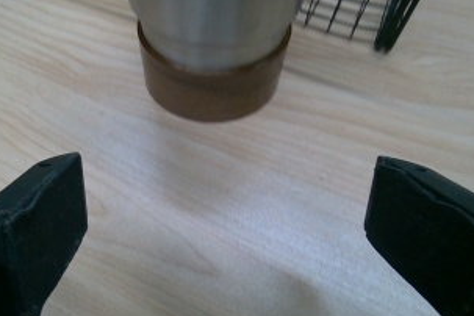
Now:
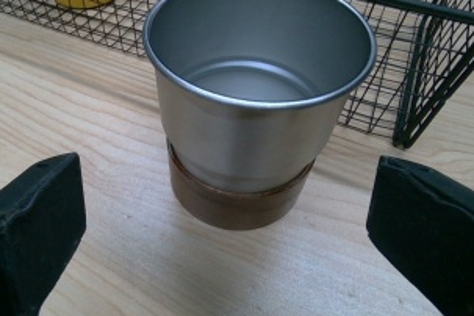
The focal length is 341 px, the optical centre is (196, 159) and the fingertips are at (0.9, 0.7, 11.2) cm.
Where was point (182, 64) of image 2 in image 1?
out of view
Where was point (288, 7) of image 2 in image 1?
out of view
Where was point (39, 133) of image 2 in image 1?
[14, 41]
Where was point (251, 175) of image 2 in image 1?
[219, 41]
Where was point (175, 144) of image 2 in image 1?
[145, 23]
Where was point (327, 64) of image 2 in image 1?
out of view
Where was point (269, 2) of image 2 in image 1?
out of view
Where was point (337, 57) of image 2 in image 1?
out of view
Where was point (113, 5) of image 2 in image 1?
out of view
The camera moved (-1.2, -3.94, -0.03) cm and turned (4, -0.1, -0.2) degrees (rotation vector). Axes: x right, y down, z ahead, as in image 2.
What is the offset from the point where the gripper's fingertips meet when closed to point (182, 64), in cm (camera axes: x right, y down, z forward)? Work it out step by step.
Same point in image 1: out of view, so can't triangulate
Depth by eye ≈ 15.1 cm
Right of the camera = (x - centre x) * depth / focal length = (182 - 196) * 15.1 / 341 = -0.6 cm
Down from the camera = (y - centre y) * depth / focal length = (64 - 159) * 15.1 / 341 = -4.2 cm
From the fingertips = (right, down, depth) - fingertips = (-0.6, -4.2, 15.1) - (0.9, 0.7, 11.2) = (-1.5, -4.9, 3.9) cm
Between the fingers? no
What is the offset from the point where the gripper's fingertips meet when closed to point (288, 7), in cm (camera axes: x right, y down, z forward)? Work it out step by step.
Same point in image 1: out of view, so can't triangulate
Depth by eye ≈ 14.0 cm
Right of the camera = (x - centre x) * depth / focal length = (288 - 196) * 14.0 / 341 = 3.8 cm
Down from the camera = (y - centre y) * depth / focal length = (7 - 159) * 14.0 / 341 = -6.2 cm
From the fingertips = (right, down, depth) - fingertips = (3.8, -6.2, 14.0) - (0.9, 0.7, 11.2) = (2.9, -6.9, 2.8) cm
Between the fingers? no
